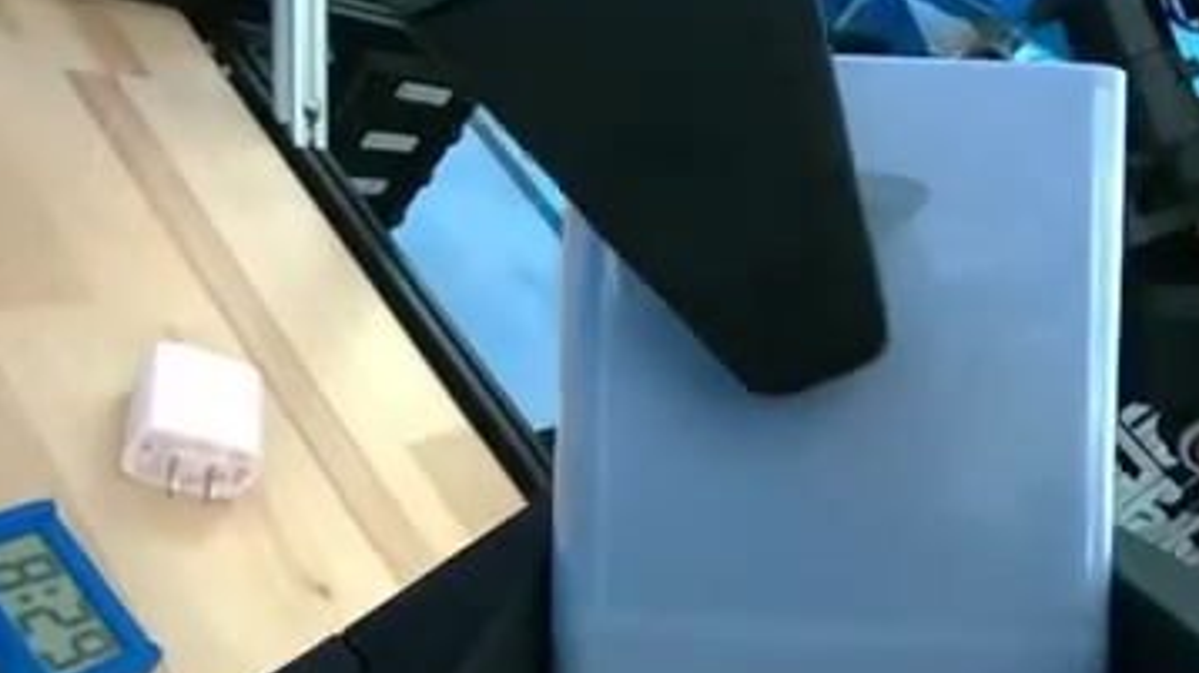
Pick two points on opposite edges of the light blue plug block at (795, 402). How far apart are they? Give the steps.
Actual size ≈ 4.3 cm
Opposite edges: (562, 395), (1115, 412)
Size in pixels = √((1115 - 562)² + (412 - 395)²) = 553 px
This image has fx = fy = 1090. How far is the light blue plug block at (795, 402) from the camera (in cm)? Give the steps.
Distance = focal length × actual size / size in pixels = 1090 × 4.3 / 553 = 8.5 cm
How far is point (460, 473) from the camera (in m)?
0.478
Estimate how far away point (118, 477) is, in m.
0.364
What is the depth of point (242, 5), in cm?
59.8
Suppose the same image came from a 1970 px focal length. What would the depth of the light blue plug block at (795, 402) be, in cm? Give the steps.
Distance = focal length × actual size / size in pixels = 1970 × 4.3 / 553 = 15.3 cm
